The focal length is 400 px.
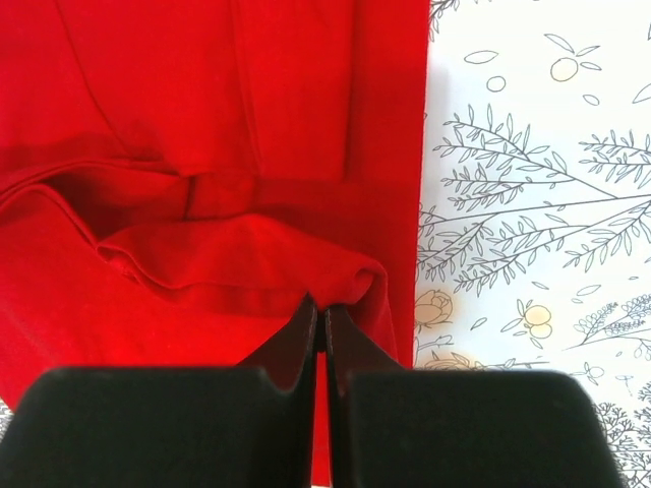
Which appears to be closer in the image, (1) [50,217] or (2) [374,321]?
(2) [374,321]

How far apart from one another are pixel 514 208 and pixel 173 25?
0.506ft

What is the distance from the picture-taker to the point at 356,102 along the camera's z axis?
6.09 inches

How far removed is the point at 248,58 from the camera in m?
0.151

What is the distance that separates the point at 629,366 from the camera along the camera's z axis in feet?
0.553

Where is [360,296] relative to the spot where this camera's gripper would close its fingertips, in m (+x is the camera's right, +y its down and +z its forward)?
(0.014, -0.002, -0.005)

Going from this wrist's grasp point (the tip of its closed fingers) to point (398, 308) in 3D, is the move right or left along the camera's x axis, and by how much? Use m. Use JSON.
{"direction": "right", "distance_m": 0.033}

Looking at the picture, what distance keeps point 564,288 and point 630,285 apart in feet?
0.078

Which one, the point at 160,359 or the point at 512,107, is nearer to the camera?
the point at 512,107

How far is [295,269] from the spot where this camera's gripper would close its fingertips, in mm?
17

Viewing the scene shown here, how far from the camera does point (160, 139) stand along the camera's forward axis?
6.69 inches

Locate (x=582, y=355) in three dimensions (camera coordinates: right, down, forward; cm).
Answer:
(11.1, 4.6, 17.2)

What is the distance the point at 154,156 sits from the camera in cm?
17.7

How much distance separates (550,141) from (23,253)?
0.767 ft

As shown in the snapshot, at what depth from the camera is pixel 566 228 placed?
15.7cm

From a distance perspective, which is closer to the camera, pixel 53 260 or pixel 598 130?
pixel 598 130

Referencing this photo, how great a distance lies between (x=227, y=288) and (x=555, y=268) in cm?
13.7

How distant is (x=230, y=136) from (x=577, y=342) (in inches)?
6.73

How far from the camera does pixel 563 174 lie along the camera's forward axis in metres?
0.151

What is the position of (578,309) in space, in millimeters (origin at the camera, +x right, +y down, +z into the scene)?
(106, 26, 166)

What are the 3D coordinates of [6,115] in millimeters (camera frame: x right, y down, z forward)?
(-157, -66, 195)

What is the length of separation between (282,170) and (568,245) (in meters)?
0.119

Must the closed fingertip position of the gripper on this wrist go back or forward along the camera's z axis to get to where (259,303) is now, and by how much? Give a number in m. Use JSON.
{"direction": "forward", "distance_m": 0.021}

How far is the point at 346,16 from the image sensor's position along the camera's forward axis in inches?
5.58

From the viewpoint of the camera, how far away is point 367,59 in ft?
0.488
